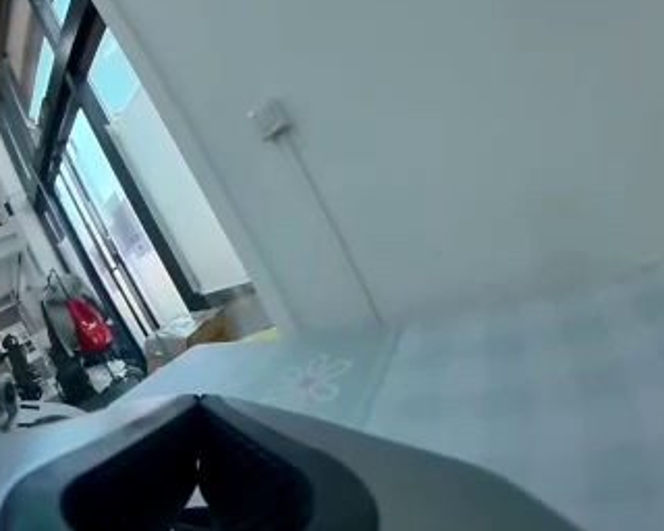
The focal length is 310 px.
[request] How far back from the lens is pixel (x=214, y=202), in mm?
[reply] About 998 mm
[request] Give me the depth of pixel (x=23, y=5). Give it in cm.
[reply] About 155.3 cm
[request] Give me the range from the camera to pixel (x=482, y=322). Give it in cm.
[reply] About 48.7 cm
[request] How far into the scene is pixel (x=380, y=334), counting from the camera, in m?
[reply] About 0.592 m
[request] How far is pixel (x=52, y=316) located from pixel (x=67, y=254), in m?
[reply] About 0.951 m
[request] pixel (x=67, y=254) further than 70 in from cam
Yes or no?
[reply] Yes
